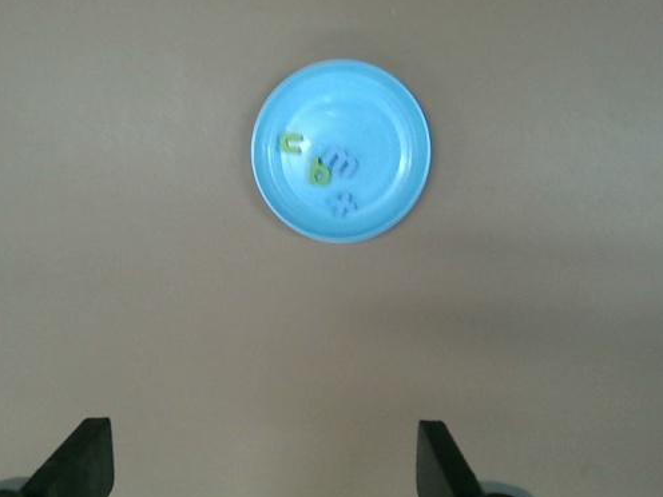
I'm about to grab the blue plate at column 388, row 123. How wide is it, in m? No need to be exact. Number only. 0.20
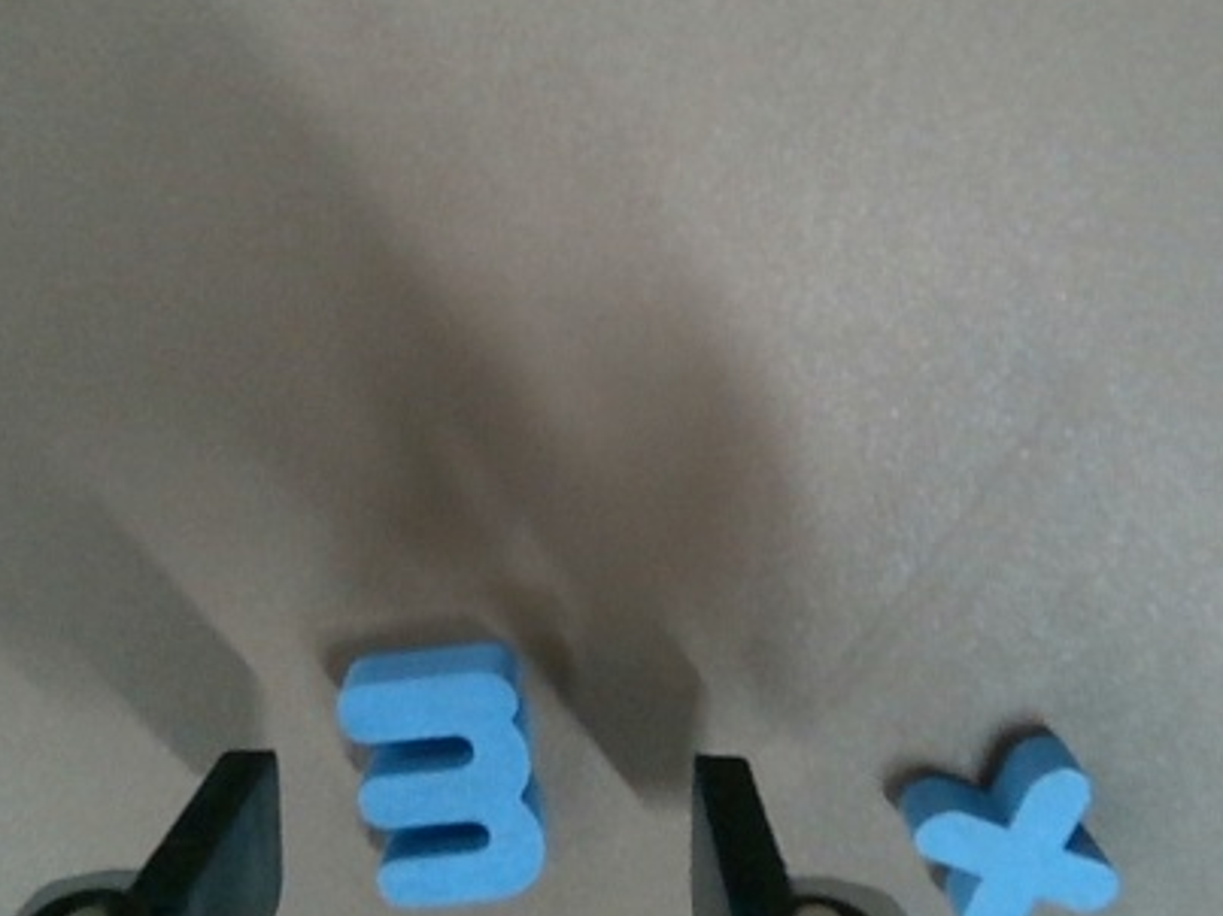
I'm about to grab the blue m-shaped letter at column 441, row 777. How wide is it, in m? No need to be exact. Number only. 0.02
